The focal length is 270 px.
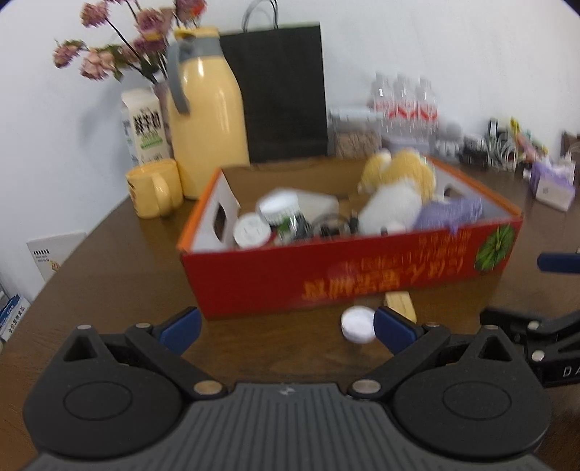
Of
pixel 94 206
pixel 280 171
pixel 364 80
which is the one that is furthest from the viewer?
pixel 94 206

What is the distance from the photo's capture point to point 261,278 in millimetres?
199

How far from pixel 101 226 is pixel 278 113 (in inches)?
16.57

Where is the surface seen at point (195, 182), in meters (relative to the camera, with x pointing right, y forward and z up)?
(-0.162, 0.449, 0.105)

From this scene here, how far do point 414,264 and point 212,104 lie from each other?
381 mm

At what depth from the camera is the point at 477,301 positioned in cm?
20.8

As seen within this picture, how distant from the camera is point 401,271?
21.1cm

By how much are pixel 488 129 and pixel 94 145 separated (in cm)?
121.5

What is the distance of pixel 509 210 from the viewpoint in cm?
22.1

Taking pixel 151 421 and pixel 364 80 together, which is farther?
pixel 364 80

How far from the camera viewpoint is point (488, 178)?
518 millimetres

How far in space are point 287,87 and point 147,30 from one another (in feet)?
1.031

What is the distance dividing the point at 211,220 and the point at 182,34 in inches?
13.15

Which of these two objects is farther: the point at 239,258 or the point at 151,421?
the point at 239,258

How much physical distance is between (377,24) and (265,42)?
0.314 meters

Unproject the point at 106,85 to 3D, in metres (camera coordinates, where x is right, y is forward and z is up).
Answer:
(-0.511, 0.536, 0.440)

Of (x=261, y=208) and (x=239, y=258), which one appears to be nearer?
(x=239, y=258)

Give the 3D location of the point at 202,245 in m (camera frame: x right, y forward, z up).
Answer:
(-0.073, 0.223, -0.003)

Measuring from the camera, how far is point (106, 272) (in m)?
0.293

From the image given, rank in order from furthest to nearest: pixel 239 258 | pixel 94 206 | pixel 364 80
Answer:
pixel 94 206, pixel 364 80, pixel 239 258

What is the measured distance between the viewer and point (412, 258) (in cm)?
20.5

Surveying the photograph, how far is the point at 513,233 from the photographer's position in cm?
20.7

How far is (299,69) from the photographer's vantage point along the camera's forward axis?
0.476m
